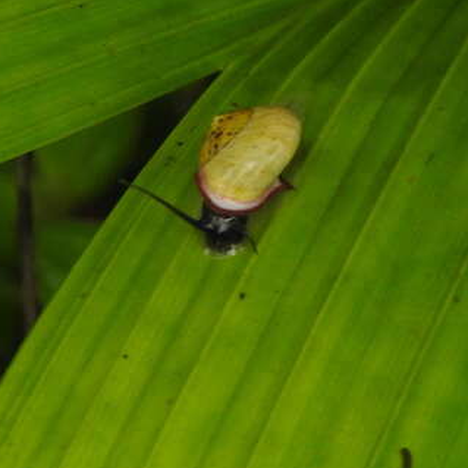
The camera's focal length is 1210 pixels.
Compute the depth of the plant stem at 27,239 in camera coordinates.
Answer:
25.7 centimetres
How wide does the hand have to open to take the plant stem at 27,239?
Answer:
0.3 centimetres
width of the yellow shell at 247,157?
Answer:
1.6 centimetres
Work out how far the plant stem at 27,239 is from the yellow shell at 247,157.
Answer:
6.4 centimetres
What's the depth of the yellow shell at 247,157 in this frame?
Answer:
21.6 centimetres
